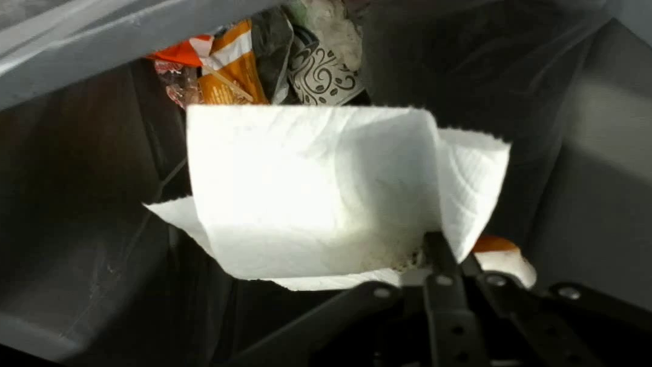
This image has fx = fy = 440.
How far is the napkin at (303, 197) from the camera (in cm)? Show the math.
Actual span ≈ 11.6 cm
Edge pixels: (192, 196), (498, 200)
Apparent span = √((498 − 192)² + (200 − 196)²) = 306 px
Depth = focal length × actual span ÷ apparent span = 440 × 11.6 ÷ 306 = 16.7 cm
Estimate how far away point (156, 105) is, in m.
0.414
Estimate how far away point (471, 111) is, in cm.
29.8
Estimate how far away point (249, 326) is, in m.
0.466
